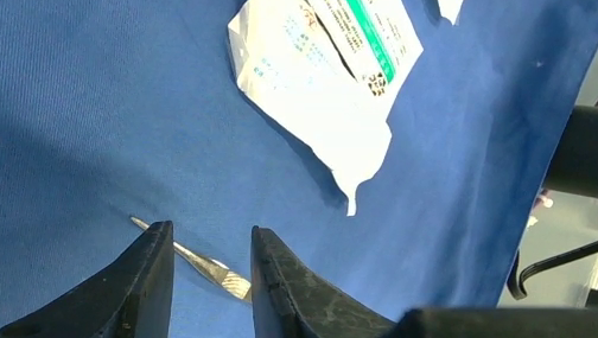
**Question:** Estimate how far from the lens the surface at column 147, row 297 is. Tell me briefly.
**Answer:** 9.0 centimeters, roughly.

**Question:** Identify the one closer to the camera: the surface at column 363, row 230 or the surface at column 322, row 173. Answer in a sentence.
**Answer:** The surface at column 322, row 173 is in front.

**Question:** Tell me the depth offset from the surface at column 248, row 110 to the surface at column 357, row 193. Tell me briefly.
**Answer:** By about 7.0 centimeters.

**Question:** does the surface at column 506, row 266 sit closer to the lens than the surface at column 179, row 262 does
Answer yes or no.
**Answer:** no

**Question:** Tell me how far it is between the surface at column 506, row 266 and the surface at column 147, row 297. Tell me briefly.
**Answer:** ~31.4 centimeters

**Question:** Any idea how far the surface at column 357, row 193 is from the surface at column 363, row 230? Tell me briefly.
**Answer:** Looks like 2.2 centimeters.

